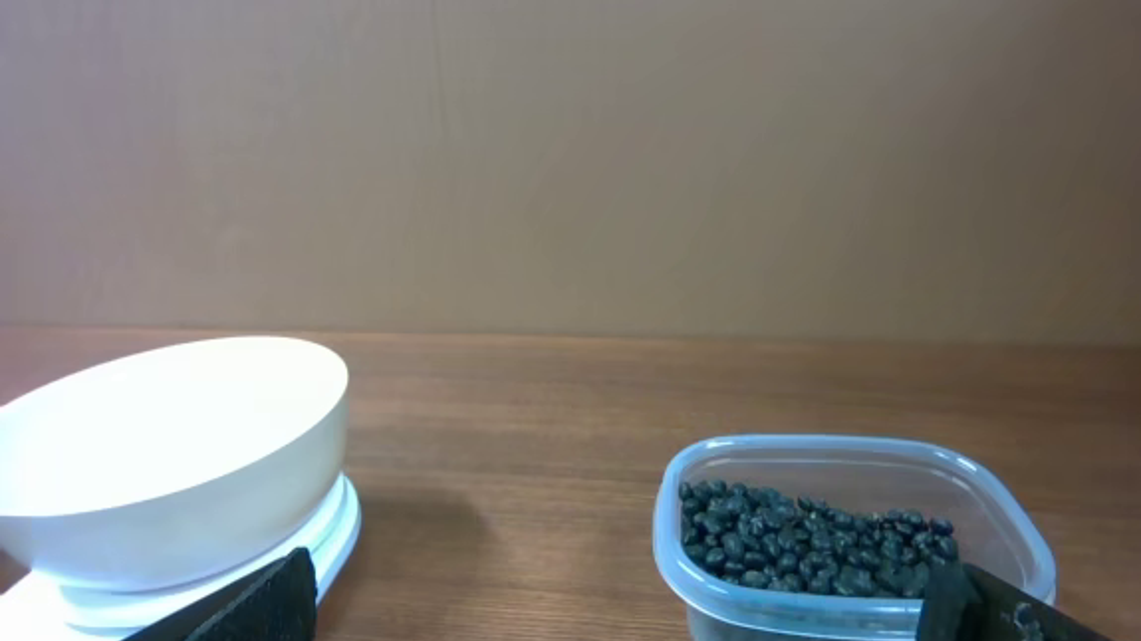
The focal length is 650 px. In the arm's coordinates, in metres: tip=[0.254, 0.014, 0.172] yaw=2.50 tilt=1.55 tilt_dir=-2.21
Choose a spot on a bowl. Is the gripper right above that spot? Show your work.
Bowl: at (173, 449)
Spot straight below the gripper: below the picture
Gap right in the picture ≈ -0.272 m
Gap up in the picture ≈ 0.242 m
Picture right, in the arm's axes = (cos(yaw), sin(yaw)) = (cos(2.50), sin(2.50)) = (-0.801, 0.598)
Picture up, in the arm's axes = (-sin(yaw), cos(yaw)) = (-0.598, -0.801)
Move = gap right * picture right + gap up * picture up = -0.272 * (-0.801, 0.598) + 0.242 * (-0.598, -0.801) = (0.073, -0.356) m
Target = tip + move = (0.254, 0.014) + (0.073, -0.356) = (0.327, -0.342) m
Distance to move = sqrt(0.073^2 + (-0.356)^2) = 0.363 m
Lined up (within 0.02 m)? 0.363 >= 0.02, so no
